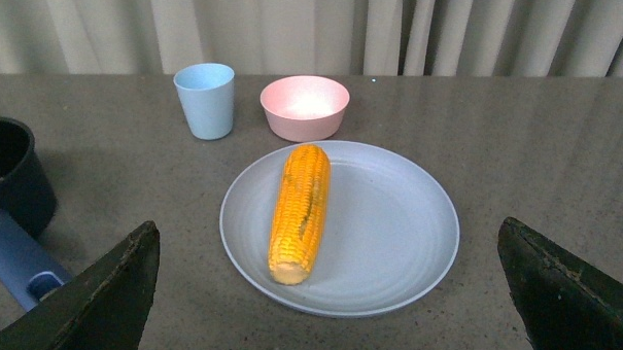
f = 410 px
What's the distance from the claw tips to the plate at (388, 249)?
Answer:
30.9 cm
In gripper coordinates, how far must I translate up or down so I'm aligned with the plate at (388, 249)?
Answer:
down by 21.5 cm
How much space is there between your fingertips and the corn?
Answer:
26.7 cm
